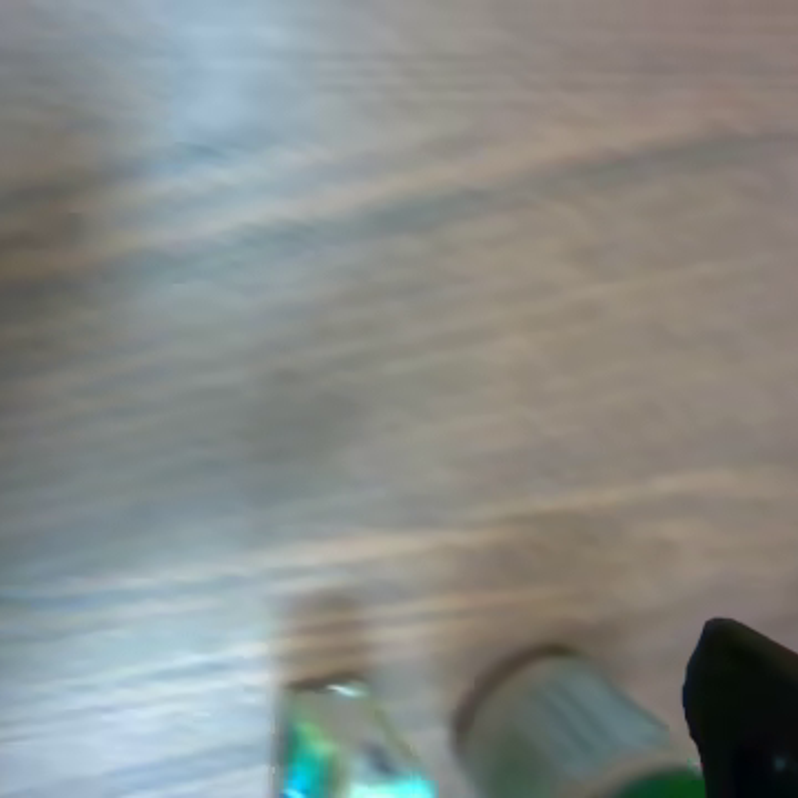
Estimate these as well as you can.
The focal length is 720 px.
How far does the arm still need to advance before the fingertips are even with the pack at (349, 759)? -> 2.9 inches
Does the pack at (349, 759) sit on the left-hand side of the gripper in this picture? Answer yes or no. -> no
